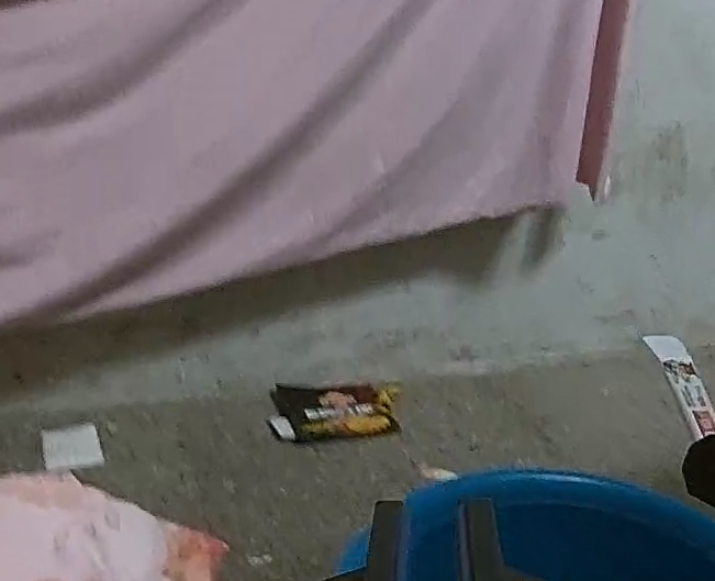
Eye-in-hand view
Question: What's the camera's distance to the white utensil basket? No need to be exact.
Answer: The camera can't see the white utensil basket from here.

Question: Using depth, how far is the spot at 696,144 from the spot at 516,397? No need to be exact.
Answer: About 26 inches, straight-line.

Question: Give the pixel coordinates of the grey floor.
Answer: 531,401

